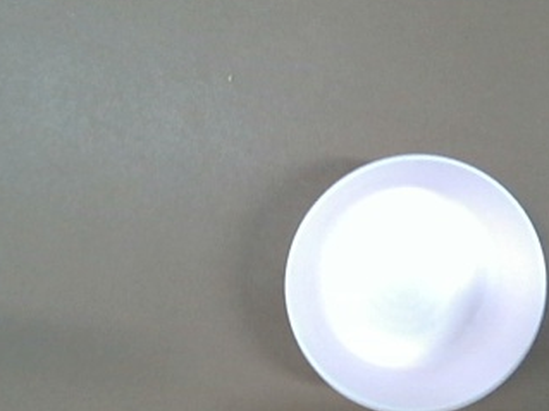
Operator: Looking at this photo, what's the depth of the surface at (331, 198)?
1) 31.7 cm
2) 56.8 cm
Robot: 1)
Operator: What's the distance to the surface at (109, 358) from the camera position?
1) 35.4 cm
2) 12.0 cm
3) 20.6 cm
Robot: 1)
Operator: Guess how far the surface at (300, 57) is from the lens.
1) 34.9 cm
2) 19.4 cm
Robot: 1)
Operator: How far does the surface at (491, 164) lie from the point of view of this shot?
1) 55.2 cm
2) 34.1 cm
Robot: 2)
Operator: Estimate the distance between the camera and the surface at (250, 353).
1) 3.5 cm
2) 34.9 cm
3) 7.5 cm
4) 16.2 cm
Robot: 2)
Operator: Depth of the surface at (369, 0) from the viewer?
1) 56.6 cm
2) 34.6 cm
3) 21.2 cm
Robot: 2)
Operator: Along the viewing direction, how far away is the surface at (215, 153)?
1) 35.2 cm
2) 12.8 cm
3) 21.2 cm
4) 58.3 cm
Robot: 1)
